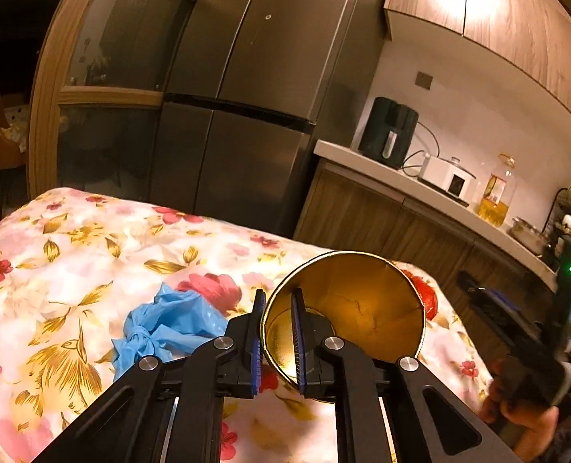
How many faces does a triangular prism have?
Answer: Five
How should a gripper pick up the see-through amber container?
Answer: Grip its rim gently and lift slowly so it doesn't crack or slip.
From the camera, how far is the spot at (362,302)? Tell me briefly.
Answer: Roughly 12.5 cm from the viewpoint.
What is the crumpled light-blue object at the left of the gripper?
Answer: A plastic bag
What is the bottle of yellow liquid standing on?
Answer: The kitchen counter
At what distance from the camera does pixel (429,107) appear? Tell me briefly.
Answer: 100.8 cm.
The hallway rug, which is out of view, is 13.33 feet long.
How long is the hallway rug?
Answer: 13.33 feet
Looking at this photo, what's the depth of the blue bag at (169,327)? Answer in a sentence.
Answer: The camera is 15.6 cm from the blue bag at (169,327).
